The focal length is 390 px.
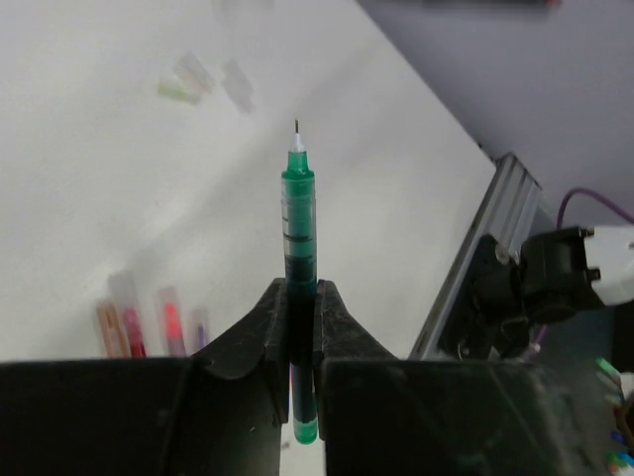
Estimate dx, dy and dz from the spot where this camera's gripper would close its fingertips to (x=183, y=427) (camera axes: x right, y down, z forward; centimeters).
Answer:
(-0.8, 0.2, -11.1)

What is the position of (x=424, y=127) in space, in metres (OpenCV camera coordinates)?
(0.151, -0.167, 0.557)

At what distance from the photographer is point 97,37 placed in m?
0.340

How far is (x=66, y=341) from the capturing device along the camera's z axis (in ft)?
0.861

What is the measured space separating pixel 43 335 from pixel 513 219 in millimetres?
603

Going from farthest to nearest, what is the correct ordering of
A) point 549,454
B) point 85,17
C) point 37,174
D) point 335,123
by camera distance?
1. point 335,123
2. point 85,17
3. point 37,174
4. point 549,454

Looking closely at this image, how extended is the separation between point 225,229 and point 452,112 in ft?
1.586

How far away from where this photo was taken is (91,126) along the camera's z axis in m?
0.314

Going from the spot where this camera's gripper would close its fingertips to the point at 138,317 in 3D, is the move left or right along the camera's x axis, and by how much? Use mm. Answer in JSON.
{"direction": "left", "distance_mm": 131}

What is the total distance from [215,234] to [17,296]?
0.146 m

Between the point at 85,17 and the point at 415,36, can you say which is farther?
the point at 415,36

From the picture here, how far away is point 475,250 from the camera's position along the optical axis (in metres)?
0.523

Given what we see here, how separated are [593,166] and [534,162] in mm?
84

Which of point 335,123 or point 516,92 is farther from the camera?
point 516,92

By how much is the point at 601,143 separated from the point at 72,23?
682 mm

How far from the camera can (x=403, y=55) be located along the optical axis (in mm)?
631

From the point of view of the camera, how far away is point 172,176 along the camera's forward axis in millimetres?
338

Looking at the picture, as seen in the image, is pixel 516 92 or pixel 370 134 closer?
pixel 370 134

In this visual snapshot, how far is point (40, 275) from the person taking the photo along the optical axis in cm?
26.6

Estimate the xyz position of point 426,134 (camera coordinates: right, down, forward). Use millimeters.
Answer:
(153, -157, 555)

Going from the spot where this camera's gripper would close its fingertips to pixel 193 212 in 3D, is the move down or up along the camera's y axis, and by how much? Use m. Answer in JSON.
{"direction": "up", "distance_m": 0.043}

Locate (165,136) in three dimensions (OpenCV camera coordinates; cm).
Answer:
(-13.8, -9.6, 34.5)

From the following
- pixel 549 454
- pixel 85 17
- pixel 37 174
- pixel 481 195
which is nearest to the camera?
pixel 549 454

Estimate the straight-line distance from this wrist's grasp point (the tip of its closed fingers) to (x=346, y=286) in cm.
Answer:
25.3

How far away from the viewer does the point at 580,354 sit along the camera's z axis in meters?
0.576

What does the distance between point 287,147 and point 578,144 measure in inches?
18.54

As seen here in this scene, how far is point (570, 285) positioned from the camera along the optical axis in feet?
1.202
